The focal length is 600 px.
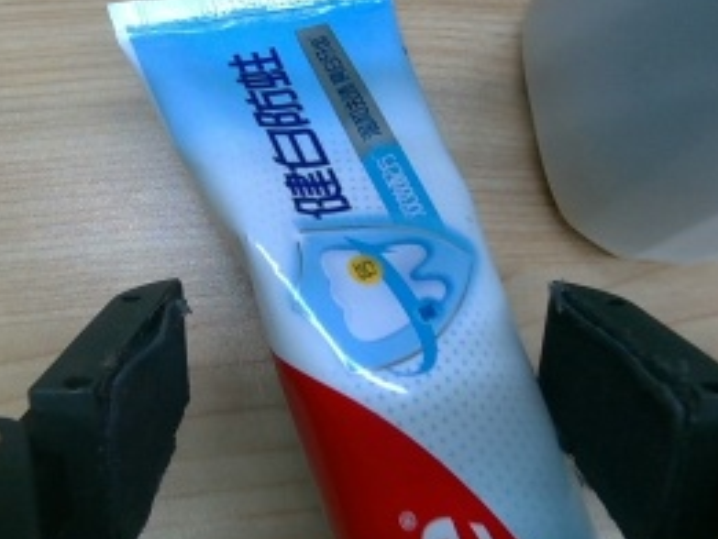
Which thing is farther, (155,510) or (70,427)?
(155,510)

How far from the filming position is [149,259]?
0.403ft

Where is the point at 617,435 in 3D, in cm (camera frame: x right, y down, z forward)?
(3.3, 2.2, 7.9)

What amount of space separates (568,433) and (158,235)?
3.43 inches

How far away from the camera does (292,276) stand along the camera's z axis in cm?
9.3

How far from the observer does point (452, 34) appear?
0.142 metres

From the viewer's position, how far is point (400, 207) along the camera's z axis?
103 millimetres

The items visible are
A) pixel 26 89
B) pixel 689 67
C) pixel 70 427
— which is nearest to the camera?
pixel 70 427

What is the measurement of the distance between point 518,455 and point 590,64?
2.60 inches

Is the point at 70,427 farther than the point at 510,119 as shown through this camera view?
No

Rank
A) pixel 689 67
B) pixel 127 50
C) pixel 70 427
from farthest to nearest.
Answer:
pixel 127 50
pixel 689 67
pixel 70 427

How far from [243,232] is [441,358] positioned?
3.8 centimetres

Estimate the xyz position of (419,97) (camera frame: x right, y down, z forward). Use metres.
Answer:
(0.011, -0.033, 0.117)

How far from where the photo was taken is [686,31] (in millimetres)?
82

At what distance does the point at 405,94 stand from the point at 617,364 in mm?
64

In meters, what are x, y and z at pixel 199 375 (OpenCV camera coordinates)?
(-0.032, 0.021, 0.118)

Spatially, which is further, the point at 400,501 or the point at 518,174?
the point at 518,174

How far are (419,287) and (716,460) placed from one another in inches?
1.76

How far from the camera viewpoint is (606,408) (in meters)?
0.082

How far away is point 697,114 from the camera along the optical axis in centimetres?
8.6

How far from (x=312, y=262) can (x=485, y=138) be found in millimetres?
61

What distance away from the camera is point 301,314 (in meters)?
0.090

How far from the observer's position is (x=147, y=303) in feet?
0.280
